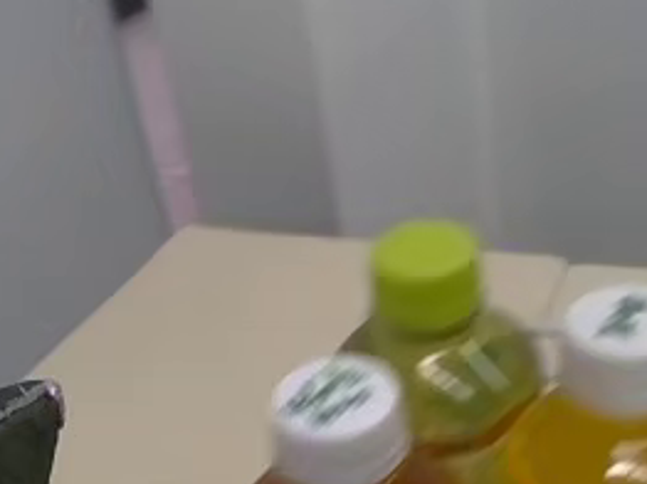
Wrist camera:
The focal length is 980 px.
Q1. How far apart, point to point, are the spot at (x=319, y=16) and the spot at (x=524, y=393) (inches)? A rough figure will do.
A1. About 28 in.

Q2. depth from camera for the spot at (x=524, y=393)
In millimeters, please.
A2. About 262 mm.

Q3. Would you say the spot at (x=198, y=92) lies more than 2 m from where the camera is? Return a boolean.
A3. False

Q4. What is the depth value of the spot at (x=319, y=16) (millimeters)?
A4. About 931 mm.

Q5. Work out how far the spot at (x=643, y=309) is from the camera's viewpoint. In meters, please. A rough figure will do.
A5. About 0.22 m.

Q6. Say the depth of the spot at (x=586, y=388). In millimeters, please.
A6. About 221 mm.

